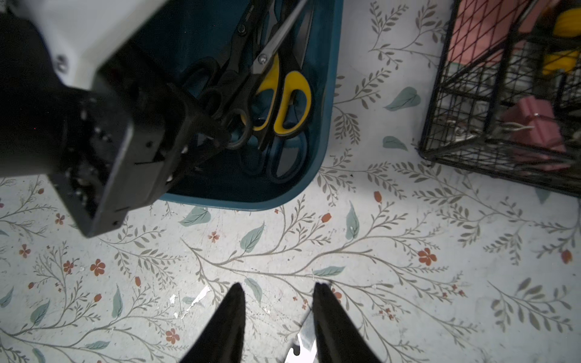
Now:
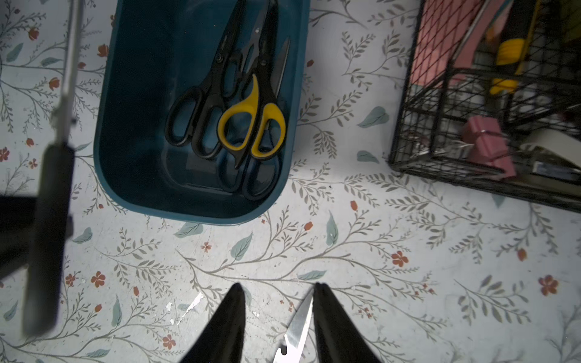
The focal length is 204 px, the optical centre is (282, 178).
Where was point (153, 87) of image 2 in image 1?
[158, 58]
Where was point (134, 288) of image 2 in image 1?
[136, 278]
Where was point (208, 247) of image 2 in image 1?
[216, 237]
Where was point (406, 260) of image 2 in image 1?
[434, 259]
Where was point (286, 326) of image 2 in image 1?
[299, 324]
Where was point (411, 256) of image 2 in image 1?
[440, 254]
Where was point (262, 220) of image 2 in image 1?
[276, 210]
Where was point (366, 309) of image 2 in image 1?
[387, 309]
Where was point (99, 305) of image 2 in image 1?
[98, 294]
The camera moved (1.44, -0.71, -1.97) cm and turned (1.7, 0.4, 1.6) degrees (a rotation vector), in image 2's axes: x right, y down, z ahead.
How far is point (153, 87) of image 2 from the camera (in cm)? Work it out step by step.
In image 1: (158, 58)
Lens distortion: small, but non-square pixels can throw off triangulation
Estimated depth ≈ 21.2 cm
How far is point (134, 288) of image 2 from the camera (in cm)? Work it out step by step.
In image 1: (136, 278)
Lens distortion: small, but non-square pixels can throw off triangulation
Estimated depth ≈ 22.8 cm
